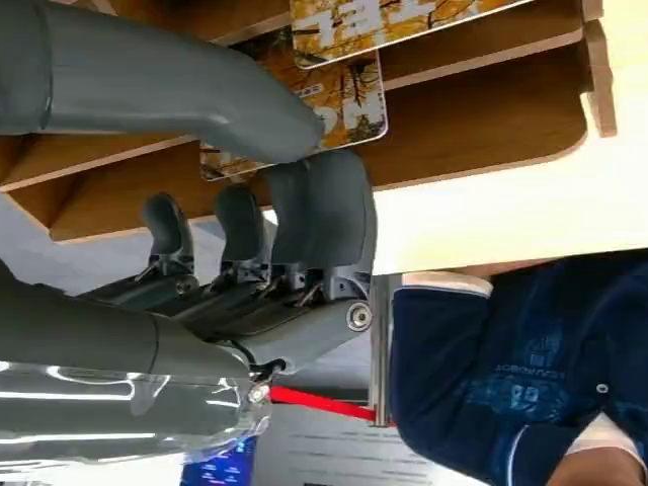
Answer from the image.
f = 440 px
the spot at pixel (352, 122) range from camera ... 0.116 m
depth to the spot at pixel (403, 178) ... 0.136 m
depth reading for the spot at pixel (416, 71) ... 0.116 m
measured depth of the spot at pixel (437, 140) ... 0.137 m
